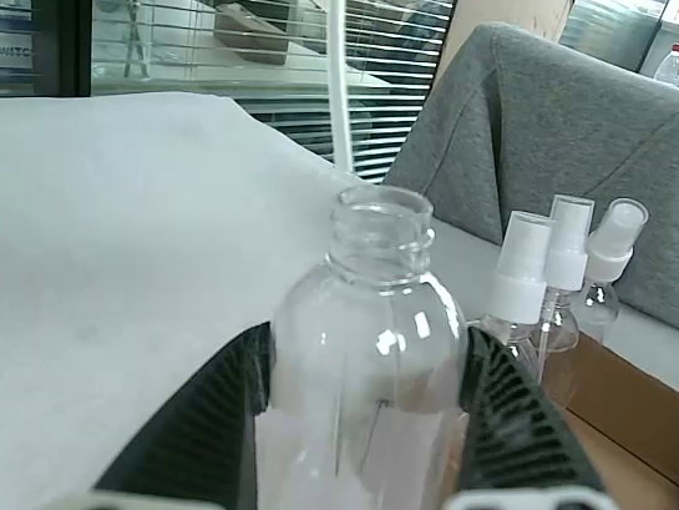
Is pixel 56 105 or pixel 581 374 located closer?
pixel 581 374

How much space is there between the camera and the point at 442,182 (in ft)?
1.724

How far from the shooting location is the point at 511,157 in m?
0.472

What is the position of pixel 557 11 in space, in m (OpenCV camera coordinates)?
(0.426, -0.475, 1.078)

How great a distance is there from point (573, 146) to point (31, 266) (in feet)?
1.271

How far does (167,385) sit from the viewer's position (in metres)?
0.295

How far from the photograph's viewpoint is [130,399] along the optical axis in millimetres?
283

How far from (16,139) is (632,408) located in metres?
0.503

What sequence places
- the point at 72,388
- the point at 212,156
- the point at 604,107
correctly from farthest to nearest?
the point at 212,156 → the point at 604,107 → the point at 72,388

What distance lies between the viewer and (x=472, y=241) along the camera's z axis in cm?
51.8

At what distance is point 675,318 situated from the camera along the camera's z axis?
16.76 inches

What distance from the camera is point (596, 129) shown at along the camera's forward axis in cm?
41.3

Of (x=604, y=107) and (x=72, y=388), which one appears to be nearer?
(x=72, y=388)

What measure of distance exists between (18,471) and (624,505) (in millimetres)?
284

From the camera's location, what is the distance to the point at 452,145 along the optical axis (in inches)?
19.90

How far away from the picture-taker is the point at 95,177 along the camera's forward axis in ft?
1.523

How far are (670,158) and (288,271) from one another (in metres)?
0.281

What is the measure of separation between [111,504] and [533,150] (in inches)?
17.36

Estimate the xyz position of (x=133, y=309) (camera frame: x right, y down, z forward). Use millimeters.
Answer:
(-121, 32, 340)

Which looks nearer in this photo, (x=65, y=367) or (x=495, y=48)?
(x=65, y=367)

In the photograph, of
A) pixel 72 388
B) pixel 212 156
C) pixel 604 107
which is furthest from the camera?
pixel 212 156

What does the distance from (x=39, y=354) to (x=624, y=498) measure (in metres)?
0.309

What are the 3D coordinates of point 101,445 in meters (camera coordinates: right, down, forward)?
(-0.105, 0.085, 0.258)
